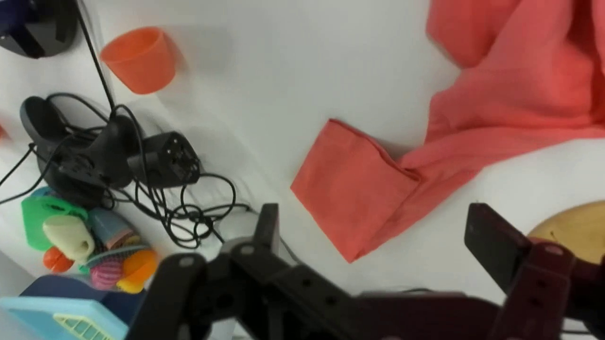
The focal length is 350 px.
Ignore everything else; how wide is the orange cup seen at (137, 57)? I'd put it at 2.1 in.
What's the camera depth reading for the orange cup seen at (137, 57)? Somewhere near 11.9 in.
